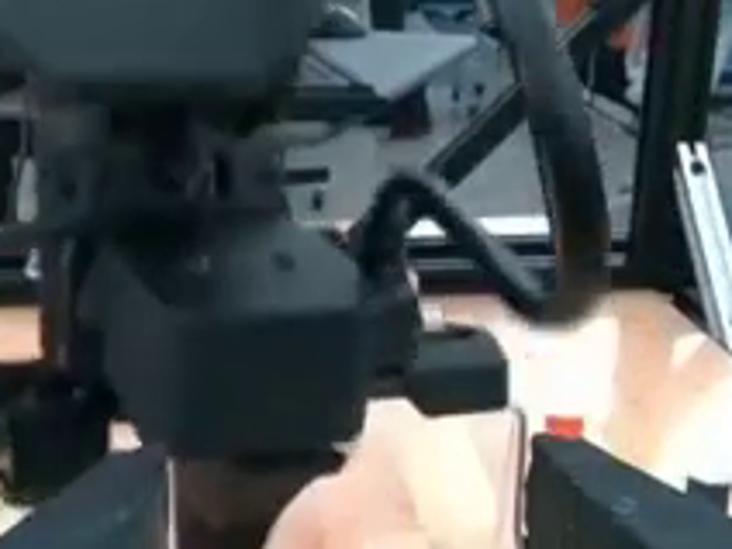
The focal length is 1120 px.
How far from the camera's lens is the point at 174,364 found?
0.696 ft

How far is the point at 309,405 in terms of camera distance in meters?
0.22

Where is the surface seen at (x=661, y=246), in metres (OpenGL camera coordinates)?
(0.200, 0.019, -0.798)

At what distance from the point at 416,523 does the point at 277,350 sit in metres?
0.31

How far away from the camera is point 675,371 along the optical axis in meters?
0.68

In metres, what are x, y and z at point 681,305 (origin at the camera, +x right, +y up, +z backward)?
(0.210, -0.021, -0.783)

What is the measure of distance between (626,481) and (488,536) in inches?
16.54

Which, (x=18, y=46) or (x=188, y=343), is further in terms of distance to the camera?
(x=188, y=343)

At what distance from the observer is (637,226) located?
2.643ft

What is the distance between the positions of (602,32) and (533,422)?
0.28 metres

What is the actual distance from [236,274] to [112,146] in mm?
45

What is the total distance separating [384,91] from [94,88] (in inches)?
33.36

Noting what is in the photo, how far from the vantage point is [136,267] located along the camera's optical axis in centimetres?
23.2

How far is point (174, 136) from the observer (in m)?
0.25

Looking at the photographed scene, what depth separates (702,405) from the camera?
0.64 meters

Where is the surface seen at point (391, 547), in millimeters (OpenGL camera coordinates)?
(10, -119, -492)

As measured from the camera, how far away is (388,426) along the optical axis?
0.60 meters

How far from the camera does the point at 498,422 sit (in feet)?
1.99

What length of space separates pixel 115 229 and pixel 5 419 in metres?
0.05
